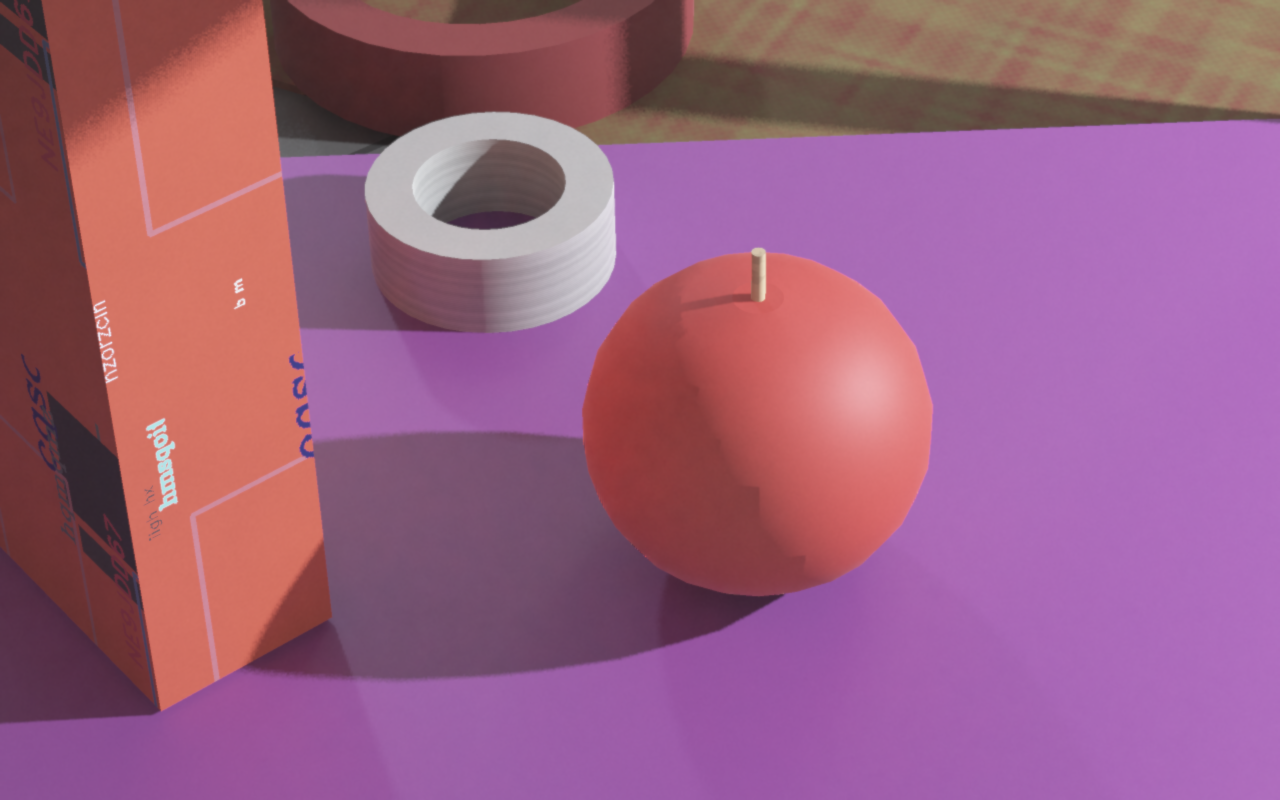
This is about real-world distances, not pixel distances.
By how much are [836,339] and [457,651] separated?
0.299 feet

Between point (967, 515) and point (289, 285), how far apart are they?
14.7cm

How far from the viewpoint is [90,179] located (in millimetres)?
481

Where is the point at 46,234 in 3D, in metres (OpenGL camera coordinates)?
(-0.095, 0.027, -0.498)

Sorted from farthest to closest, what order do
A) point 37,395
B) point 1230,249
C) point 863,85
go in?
point 863,85 → point 1230,249 → point 37,395

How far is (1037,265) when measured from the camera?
0.651m

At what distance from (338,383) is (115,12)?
16.8cm

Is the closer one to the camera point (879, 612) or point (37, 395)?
point (37, 395)

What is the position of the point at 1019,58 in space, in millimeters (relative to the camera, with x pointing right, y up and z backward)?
(90, 81, -731)

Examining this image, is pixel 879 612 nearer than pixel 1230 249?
Yes

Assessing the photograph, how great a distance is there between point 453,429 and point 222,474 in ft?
0.287

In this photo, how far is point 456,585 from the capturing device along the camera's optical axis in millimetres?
579

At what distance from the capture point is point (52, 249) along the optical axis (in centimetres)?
49.8

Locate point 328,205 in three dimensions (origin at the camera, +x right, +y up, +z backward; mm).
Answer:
(-68, 42, -671)

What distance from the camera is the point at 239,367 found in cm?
52.3

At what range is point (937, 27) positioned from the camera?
74.2 cm

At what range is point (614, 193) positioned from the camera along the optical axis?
673mm

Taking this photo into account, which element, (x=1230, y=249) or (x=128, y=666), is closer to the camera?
(x=128, y=666)

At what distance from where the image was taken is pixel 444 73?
697 mm

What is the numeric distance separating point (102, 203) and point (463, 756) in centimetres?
12.4

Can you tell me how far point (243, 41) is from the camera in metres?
0.487

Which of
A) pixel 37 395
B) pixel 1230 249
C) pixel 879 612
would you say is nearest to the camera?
pixel 37 395

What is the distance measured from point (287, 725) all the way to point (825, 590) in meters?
0.103
